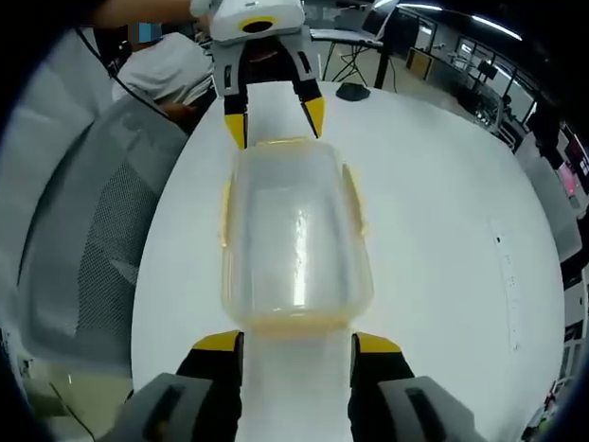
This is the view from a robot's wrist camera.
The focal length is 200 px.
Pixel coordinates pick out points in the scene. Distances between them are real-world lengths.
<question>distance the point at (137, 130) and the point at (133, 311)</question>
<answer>29.2 centimetres</answer>
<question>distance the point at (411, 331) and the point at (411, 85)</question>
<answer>282.5 centimetres</answer>
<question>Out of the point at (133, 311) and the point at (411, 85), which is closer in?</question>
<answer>the point at (133, 311)</answer>
